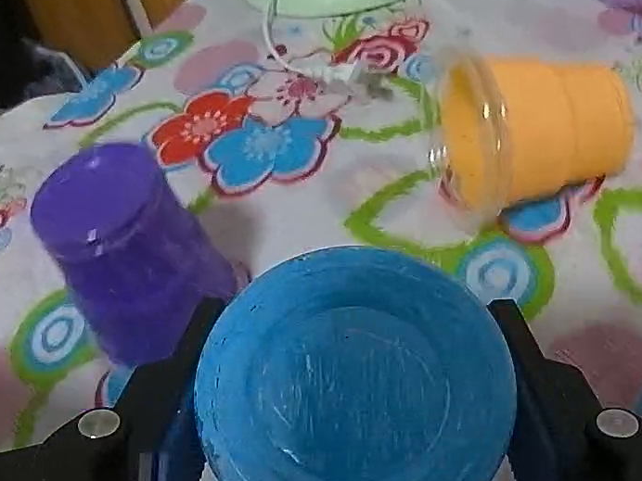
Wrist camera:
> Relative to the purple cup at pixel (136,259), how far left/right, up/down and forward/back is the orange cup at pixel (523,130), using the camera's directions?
right 13.9 cm; up 4.6 cm; forward 2.7 cm
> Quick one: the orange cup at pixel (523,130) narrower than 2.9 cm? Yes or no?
no
